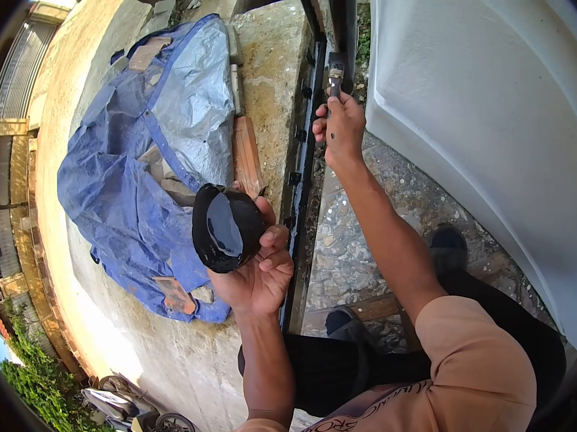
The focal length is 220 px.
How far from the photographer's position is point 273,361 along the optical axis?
258mm

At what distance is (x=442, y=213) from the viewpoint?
47.2cm

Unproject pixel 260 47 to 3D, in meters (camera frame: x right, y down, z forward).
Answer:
(-0.107, -0.599, 0.619)

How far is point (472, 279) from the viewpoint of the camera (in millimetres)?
319

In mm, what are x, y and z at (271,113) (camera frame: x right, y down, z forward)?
(-56, -320, 641)

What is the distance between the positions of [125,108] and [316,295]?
39.30 inches

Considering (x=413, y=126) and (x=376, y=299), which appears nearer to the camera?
(x=413, y=126)

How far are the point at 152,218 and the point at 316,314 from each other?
2.002ft

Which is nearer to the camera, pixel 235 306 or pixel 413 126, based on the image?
pixel 235 306

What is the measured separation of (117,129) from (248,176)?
1.857 ft

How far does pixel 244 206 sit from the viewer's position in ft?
0.69

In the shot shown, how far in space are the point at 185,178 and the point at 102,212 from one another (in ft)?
1.49

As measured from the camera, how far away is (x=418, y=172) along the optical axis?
0.49 m

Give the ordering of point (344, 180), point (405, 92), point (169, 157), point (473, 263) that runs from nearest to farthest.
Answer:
point (405, 92)
point (344, 180)
point (473, 263)
point (169, 157)

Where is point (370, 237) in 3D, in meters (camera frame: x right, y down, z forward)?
(0.128, 0.035, 0.329)

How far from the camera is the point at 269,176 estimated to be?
664mm

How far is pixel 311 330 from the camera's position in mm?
680

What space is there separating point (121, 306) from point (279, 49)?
1955 mm

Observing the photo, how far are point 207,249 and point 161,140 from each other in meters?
0.58

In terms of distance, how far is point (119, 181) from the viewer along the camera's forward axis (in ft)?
2.10

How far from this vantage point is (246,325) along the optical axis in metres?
0.26

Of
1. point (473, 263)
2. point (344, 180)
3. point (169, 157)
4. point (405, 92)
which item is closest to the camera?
point (405, 92)

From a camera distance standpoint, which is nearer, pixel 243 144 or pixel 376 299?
pixel 376 299
